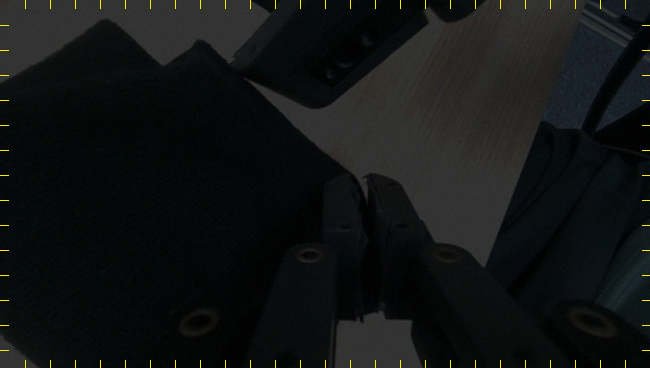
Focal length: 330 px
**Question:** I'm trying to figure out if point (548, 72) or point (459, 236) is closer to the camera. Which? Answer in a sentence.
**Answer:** Looking at point (548, 72) and point (459, 236), what sits nearer the lens is point (459, 236).

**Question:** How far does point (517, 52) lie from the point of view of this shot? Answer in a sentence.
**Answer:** The camera sees point (517, 52) at a depth of 148 mm.

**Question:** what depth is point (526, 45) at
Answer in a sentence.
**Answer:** From the lens, point (526, 45) is about 149 mm away.

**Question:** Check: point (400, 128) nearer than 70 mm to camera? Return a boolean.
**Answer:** false

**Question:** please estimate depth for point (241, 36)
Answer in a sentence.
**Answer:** From the look of it, point (241, 36) is 130 mm from the camera.

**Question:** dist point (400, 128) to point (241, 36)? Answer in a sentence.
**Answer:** The distance separating point (400, 128) and point (241, 36) is roughly 73 mm.

